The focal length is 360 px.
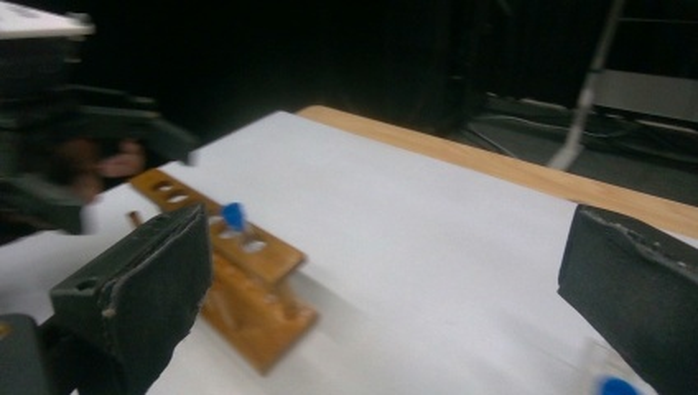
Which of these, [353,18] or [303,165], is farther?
[353,18]

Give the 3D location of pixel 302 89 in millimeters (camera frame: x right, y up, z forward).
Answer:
(-203, 471, 1571)

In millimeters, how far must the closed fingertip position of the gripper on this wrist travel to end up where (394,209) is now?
340

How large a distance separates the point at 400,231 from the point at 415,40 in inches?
52.33

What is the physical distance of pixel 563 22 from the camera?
1.773 m

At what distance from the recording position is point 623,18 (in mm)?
1416

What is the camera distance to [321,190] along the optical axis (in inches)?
19.51

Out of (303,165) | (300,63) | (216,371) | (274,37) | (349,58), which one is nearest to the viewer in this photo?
(216,371)

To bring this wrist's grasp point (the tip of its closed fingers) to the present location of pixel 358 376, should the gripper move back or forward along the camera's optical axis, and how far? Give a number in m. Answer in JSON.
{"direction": "forward", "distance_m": 0.170}

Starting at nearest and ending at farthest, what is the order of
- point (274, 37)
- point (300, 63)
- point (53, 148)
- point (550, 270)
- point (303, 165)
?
point (53, 148), point (550, 270), point (303, 165), point (274, 37), point (300, 63)

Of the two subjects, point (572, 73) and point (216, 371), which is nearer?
point (216, 371)

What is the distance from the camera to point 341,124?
69.8 cm

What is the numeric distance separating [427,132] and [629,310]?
1.724 metres

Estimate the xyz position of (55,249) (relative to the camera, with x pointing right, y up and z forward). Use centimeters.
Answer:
(-35.8, -6.4, 43.4)

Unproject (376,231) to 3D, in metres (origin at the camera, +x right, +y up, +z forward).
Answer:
(0.033, -0.040, 0.419)

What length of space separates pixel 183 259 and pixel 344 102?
174.9 cm

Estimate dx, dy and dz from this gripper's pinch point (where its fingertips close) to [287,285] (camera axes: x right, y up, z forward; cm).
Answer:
(-5.8, -6.6, 17.9)

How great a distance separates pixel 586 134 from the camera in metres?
1.717

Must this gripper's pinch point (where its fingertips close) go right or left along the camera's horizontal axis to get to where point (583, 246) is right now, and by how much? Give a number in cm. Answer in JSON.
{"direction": "right", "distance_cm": 4.3}

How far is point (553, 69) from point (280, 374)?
2171mm

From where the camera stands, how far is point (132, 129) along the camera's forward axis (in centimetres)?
26.4

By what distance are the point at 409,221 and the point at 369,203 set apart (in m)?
0.060

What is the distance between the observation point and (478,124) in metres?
1.965

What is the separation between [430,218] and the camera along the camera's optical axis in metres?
0.431

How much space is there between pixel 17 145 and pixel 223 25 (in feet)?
3.480

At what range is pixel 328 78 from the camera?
1709 mm

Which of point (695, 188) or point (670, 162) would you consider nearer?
point (695, 188)
